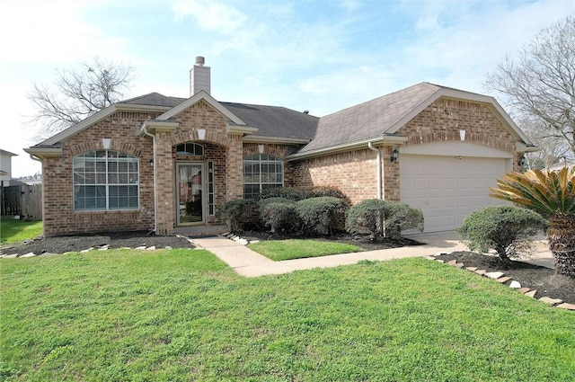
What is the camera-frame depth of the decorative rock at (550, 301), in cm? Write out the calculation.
Opposite edges: (538, 299), (561, 303)
Actual size parallel to the image plane ≈ 33.5 cm
Size in the image = √((561 − 538)² + (303 − 299)²) = 23 px
Focal length ≈ 370 px
Distance = focal length × actual size / size in the image = 370 × 33.5 / 23 = 538.9 cm
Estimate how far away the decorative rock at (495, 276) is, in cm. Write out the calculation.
Opposite edges: (484, 276), (505, 275)
Actual size parallel to the image plane ≈ 35.7 cm
Size in the image = √((505 − 484)² + (276 − 275)²) = 21 px
Distance = focal length × actual size / size in the image = 370 × 35.7 / 21 = 629.0 cm
